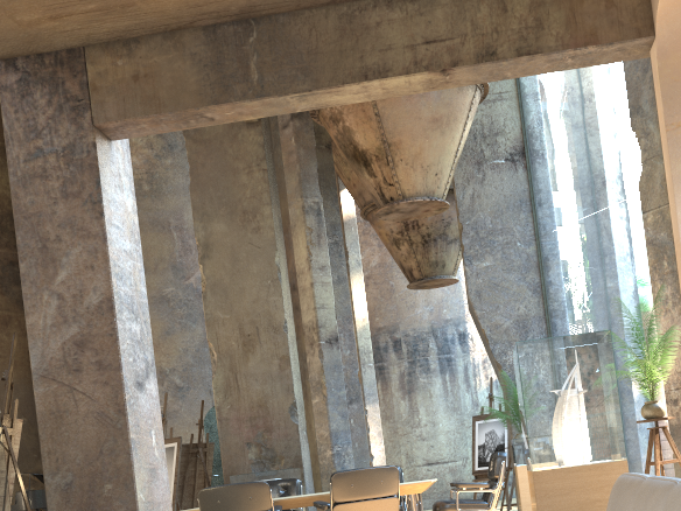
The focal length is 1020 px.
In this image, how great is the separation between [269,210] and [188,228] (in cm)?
778

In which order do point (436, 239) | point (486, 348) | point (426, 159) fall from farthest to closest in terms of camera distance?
point (436, 239)
point (486, 348)
point (426, 159)

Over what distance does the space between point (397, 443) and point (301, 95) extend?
534 inches

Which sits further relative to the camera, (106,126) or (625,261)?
(625,261)

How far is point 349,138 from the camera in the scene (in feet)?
37.5

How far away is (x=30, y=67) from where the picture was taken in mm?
7239

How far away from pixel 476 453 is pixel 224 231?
515cm

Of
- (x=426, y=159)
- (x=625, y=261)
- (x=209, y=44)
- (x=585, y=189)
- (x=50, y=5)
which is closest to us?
(x=50, y=5)

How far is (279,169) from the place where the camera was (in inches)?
876

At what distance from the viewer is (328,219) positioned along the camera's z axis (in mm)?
15014

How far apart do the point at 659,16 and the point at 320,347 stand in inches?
276

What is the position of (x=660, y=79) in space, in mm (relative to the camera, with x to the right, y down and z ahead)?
(2018, -1088, 6688)

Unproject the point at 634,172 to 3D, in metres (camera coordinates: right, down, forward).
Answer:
(4.41, -1.23, 15.66)

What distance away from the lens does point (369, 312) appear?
20290 mm

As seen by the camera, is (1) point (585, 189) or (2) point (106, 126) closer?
(2) point (106, 126)

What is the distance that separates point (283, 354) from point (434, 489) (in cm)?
698

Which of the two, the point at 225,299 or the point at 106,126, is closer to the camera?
the point at 106,126

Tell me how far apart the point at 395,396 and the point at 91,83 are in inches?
532

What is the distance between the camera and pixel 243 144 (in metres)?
14.3

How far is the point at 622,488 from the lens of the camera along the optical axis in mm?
3306

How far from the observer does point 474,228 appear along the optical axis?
13.2 metres

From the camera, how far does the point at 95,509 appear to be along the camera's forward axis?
260 inches

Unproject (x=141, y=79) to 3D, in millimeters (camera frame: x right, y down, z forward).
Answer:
(-1292, -1116, 7110)
